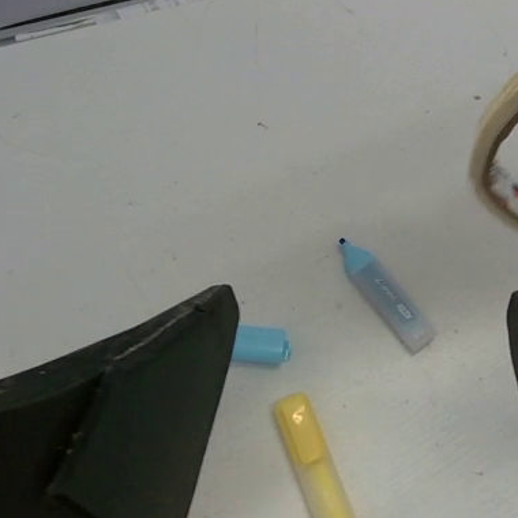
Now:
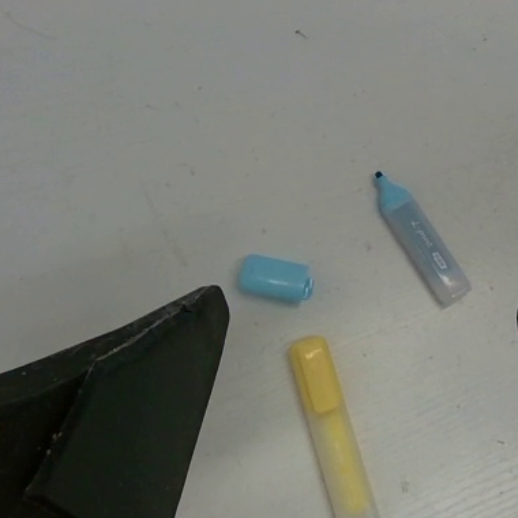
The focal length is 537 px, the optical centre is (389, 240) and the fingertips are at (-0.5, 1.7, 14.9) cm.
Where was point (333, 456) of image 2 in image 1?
[323, 504]
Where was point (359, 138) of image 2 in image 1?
[322, 210]
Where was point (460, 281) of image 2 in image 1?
[425, 328]
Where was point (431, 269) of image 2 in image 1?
[398, 320]
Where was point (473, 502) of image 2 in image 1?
out of view
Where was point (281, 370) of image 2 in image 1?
[268, 428]
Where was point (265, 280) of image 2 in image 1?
[246, 347]
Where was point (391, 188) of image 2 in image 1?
[355, 252]
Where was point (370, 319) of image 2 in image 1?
[346, 372]
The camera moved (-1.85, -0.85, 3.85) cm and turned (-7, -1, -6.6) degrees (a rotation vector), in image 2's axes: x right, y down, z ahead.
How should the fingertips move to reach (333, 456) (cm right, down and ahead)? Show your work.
Same point in image 1: (323, 504)
Lens distortion: small
Without the rotation = (323, 504) rotated by (7, 1, 6.6) degrees = (311, 418)
Parallax in y = 418 - 456 = -38 px
Pixels from centre = 418 - 240 = 178 px
Depth = (focal length * move down - pixels from centre * move ahead) / parallax = (537 * (-0.85) - 178 * 3.85) / (-38) = (-456.45 - 685.3) / (-38) = -1141.75 / (-38) = 30.0 cm
Right of the camera = (x - centre x) * depth / focal length = (333 - 389) * 30.0 / 537 = -3.1 cm
Down from the camera = (y - centre y) * depth / focal length = (456 - 240) * 30.0 / 537 = 12.1 cm
Offset = (right, down, depth) - fingertips = (-3.1, 12.1, 30.0) - (-0.5, 1.7, 14.9) = (-2.6, 10.4, 15.1) cm
Would the fingertips close on that exact spot? no
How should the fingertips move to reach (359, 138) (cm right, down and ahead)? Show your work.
Same point in image 1: (322, 210)
Lens distortion: small
Without the rotation = (322, 210) rotated by (7, 1, 6.6) degrees = (338, 137)
Parallax in x = 338 - 359 = -21 px
Pixels from centre = 338 - 389 = -51 px
Depth = (focal length * move right - pixels from centre * move ahead) / parallax = (537 * (-1.85) - (-51) * 3.85) / (-21) = (-993.45 - (-196.35)) / (-21) = -797.1 / (-21) = 38.0 cm
Right of the camera = (x - centre x) * depth / focal length = (359 - 389) * 38.0 / 537 = -2.1 cm
Down from the camera = (y - centre y) * depth / focal length = (138 - 240) * 38.0 / 537 = -7.2 cm
Offset = (right, down, depth) - fingertips = (-2.1, -7.2, 38.0) - (-0.5, 1.7, 14.9) = (-1.6, -8.9, 23.1) cm
Would the fingertips close on that exact spot? no
